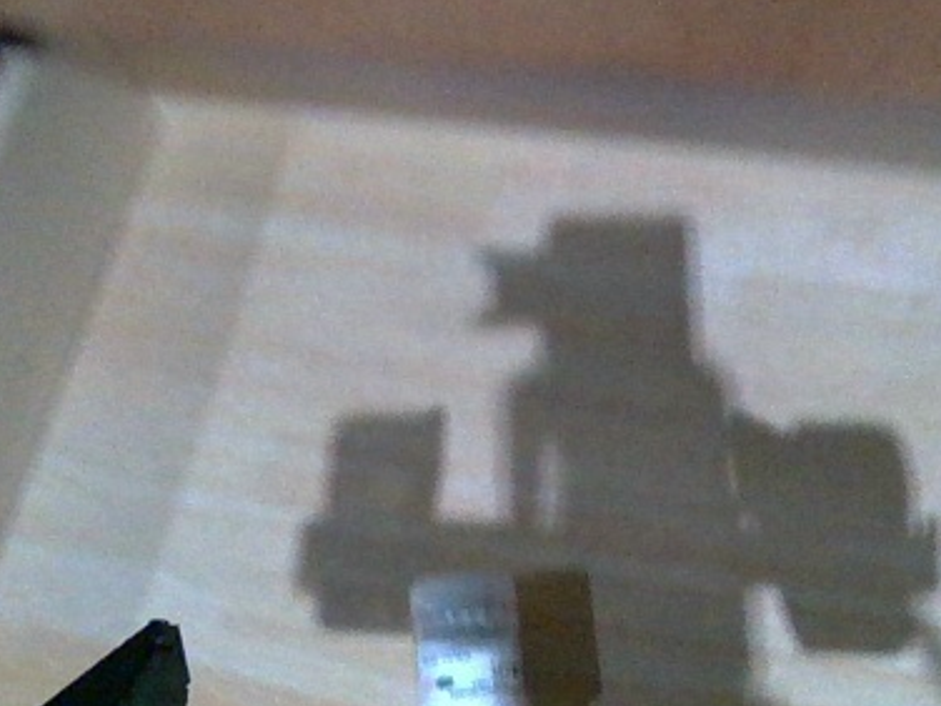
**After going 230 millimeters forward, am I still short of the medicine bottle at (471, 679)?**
No

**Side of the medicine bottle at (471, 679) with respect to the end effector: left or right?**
Left

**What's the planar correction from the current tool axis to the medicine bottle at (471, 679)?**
Left 17 millimeters and down 127 millimeters

